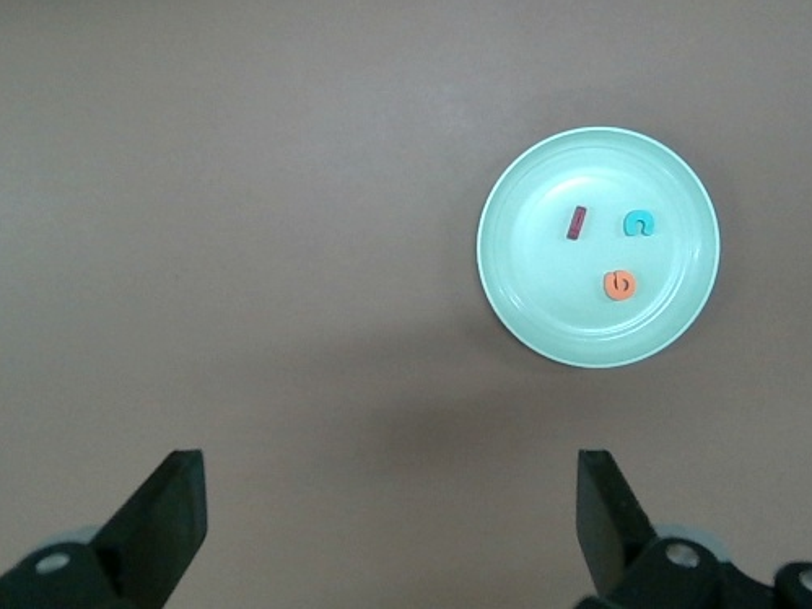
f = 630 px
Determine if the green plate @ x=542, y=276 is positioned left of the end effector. nope
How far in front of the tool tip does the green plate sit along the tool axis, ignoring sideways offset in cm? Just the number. 36.7
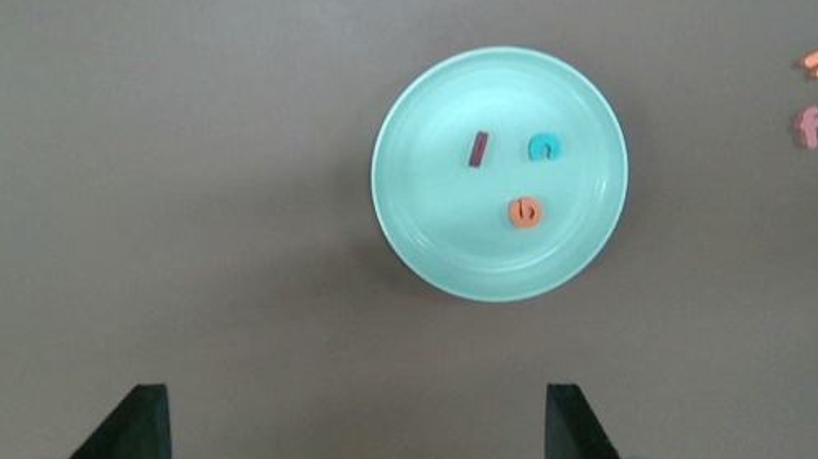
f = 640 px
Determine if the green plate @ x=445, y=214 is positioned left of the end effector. nope
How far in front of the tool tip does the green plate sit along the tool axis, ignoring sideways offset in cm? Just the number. 34.1
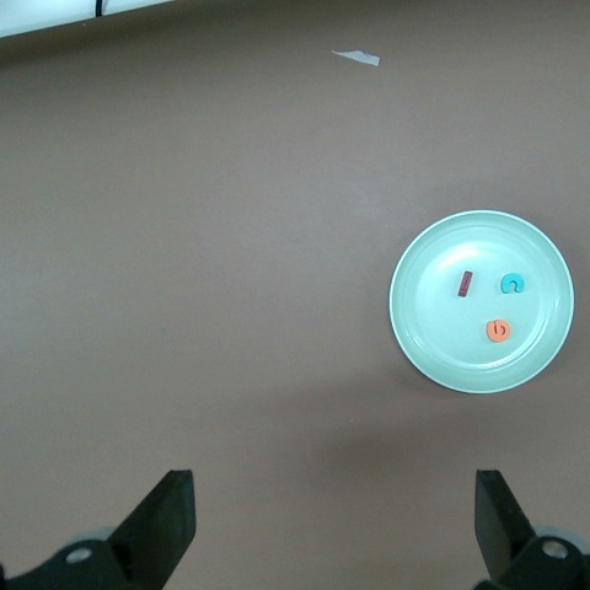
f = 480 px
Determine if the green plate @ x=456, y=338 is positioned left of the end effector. nope
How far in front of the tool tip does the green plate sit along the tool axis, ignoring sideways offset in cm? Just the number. 36.5
